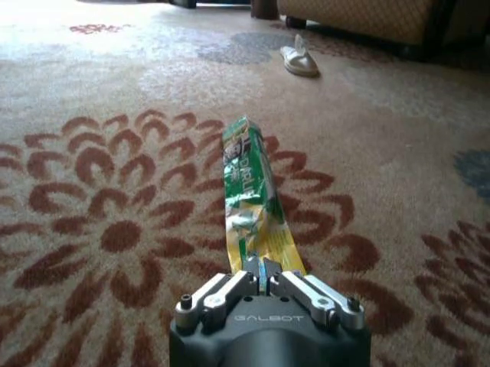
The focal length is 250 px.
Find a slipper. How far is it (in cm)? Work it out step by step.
Pixel: (300, 63)
Edge pixels: (285, 66), (308, 54)
Apparent size = sqrt((308 - 285)**2 + (66 - 54)**2) = 26 px
Physical size ~ 7.8 cm
Distance from the camera = focal length * physical size / apparent size = 250 * 7.8 / 26 = 75.0 cm
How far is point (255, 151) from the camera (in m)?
0.325
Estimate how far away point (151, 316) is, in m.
0.208
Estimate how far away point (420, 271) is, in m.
0.258
